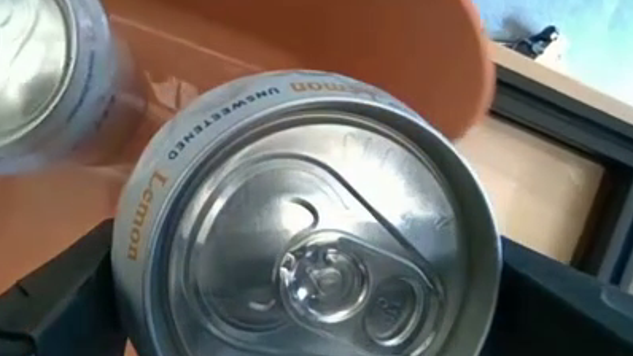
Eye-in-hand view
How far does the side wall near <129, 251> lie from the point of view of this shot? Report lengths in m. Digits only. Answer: 0.077
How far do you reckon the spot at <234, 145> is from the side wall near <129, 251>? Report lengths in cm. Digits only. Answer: 2.3
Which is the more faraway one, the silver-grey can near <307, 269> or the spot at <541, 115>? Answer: spot at <541, 115>
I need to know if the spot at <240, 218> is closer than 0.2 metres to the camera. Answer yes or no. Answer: yes
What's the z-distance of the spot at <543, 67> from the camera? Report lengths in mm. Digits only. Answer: 282
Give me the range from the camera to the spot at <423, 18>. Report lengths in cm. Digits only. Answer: 15.7
